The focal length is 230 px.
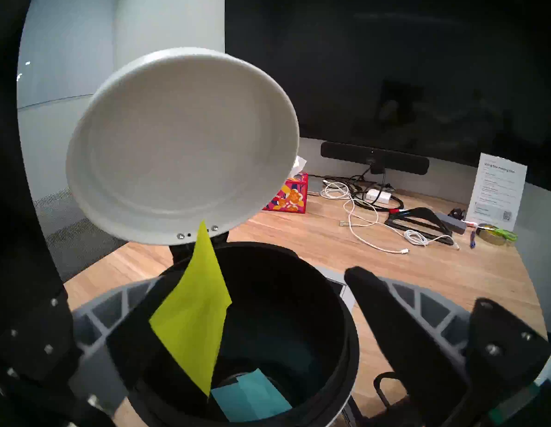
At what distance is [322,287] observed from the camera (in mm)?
183

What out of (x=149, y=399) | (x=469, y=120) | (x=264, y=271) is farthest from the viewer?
(x=469, y=120)

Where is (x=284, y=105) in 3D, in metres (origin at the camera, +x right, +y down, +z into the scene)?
(0.007, -0.078, 0.159)

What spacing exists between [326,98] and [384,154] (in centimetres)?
35.6

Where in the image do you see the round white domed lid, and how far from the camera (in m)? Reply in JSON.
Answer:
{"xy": [181, 146], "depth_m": 0.185}

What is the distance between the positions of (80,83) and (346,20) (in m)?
2.051

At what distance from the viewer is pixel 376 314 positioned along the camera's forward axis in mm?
83

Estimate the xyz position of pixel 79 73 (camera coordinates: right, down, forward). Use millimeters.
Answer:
(-1615, -1157, 1456)

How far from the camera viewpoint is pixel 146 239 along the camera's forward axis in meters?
0.195

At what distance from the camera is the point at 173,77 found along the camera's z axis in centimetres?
12.2

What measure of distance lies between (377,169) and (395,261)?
1.941 ft

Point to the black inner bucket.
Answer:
(297, 306)

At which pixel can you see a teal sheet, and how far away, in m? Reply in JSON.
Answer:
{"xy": [249, 399], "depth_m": 0.252}

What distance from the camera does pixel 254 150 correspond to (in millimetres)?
213

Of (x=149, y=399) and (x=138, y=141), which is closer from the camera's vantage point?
(x=149, y=399)

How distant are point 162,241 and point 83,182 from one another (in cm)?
9.0

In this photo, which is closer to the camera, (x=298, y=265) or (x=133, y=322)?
(x=133, y=322)

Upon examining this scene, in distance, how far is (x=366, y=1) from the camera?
716 millimetres

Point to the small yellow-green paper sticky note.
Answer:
(193,309)

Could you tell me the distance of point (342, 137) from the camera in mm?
1007

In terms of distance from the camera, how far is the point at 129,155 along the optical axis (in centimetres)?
16.0
